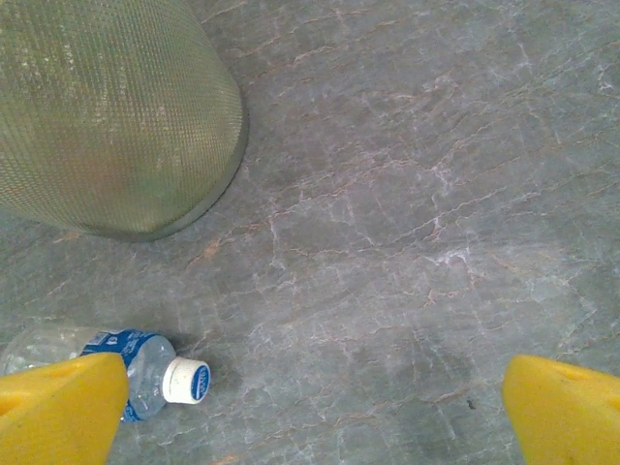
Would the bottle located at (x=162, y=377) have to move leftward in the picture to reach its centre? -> No.
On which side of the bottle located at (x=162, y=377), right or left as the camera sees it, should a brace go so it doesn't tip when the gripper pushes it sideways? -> Left.
